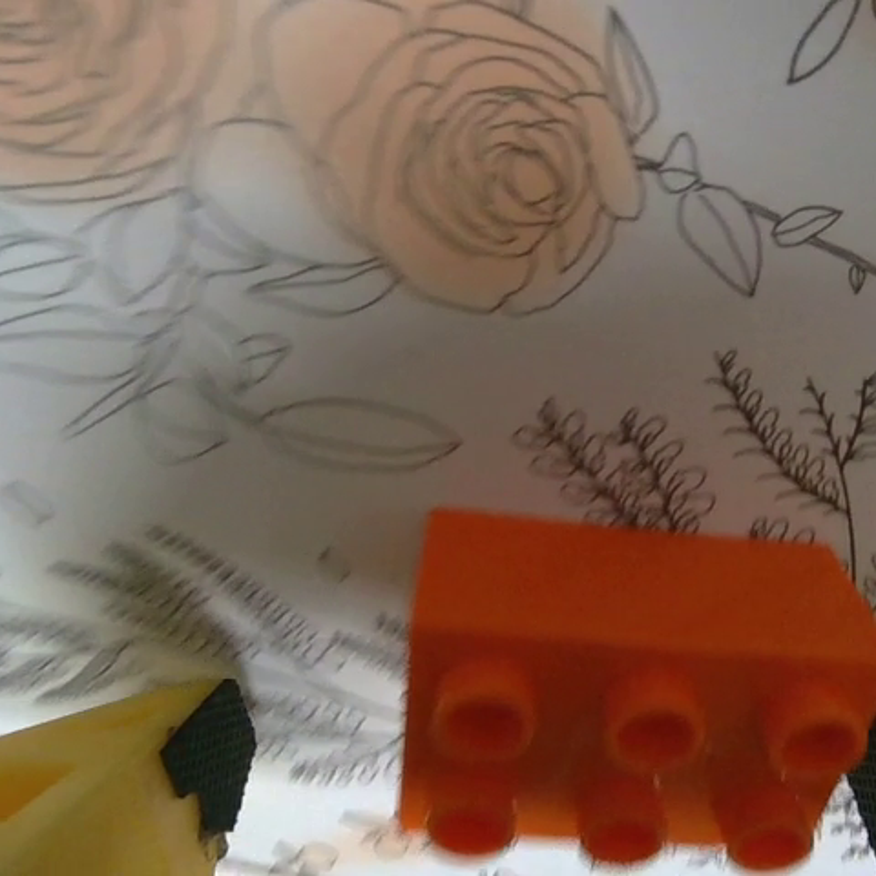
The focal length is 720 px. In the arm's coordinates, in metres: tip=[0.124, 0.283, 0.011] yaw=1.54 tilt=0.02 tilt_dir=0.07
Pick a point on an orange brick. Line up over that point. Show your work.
Orange brick: pixel (645, 674)
Spot straight below the gripper: (547, 708)
Gap right in the image ≈ 0.009 m
Gap up in the image ≈ 0.023 m
Image right, in the arm's axes = (cos(yaw), sin(yaw)) = (cos(1.54), sin(1.54)) = (0.031, 1.000)
Image up, in the arm's axes = (-sin(yaw), cos(yaw)) = (-1.000, 0.031)
Move = gap right * image right + gap up * image up = 0.009 * (0.031, 1.000) + 0.023 * (-1.000, 0.031) = (-0.023, 0.010) m
Goal = tip + move = (0.124, 0.283) + (-0.023, 0.010) = (0.101, 0.293) m
Length of the move = sqrt((-0.023)^2 + 0.010^2) = 0.025 m
Lined up before the move (within 0.02 m)? 0.025 >= 0.02, so no
